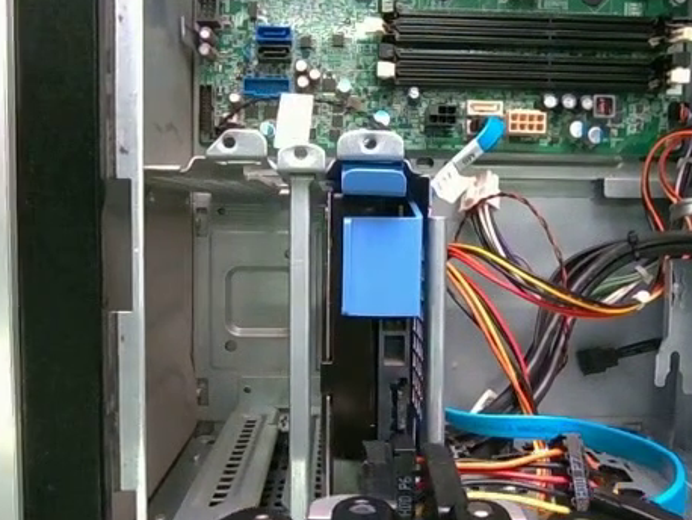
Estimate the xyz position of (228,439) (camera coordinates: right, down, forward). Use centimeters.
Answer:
(-5.2, 8.0, 27.1)

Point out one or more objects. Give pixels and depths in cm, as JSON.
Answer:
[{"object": "disk", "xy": [381, 266], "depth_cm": 15.6}]

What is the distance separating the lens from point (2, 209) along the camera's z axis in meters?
0.312

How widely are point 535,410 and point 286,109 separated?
0.158m

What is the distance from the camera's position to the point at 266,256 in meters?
0.310

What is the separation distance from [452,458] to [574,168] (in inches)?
8.31

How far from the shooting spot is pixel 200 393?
310 mm

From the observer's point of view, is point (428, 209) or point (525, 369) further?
point (525, 369)

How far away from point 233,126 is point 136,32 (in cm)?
14.8

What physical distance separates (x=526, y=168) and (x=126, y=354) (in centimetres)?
22.6

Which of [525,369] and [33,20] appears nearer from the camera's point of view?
[33,20]

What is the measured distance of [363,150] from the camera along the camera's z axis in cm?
15.2

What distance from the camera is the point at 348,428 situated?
0.536ft

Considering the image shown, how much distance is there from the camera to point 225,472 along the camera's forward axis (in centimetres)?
23.5

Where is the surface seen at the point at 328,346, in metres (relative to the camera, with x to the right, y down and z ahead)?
(-0.005, 0.023, 0.162)

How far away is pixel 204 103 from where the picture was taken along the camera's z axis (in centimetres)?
28.7

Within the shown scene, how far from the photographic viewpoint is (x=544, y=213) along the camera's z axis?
308 millimetres

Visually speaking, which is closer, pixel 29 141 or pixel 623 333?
pixel 29 141
